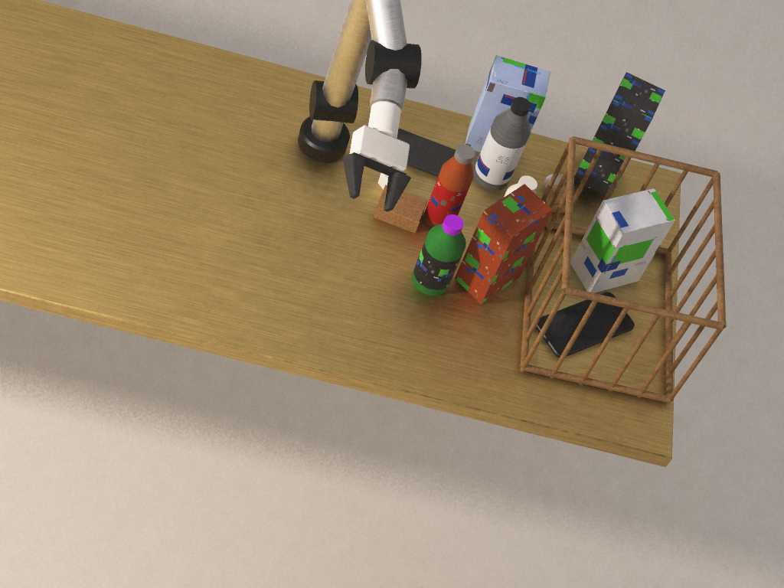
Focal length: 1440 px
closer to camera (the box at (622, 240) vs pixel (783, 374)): the box at (622, 240)
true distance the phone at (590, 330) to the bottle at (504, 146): 0.3 meters
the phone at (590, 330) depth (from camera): 2.3 meters
